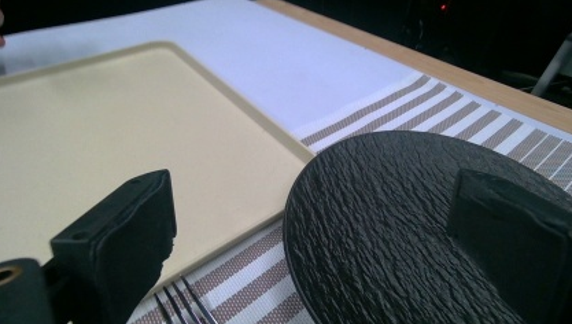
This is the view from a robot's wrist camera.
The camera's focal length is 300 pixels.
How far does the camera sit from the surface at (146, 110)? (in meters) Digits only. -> 0.333
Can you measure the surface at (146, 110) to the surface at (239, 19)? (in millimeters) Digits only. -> 313
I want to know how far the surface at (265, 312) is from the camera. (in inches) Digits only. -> 7.1
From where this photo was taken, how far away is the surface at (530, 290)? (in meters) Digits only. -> 0.065
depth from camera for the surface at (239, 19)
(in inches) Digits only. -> 21.9
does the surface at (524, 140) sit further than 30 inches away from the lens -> no
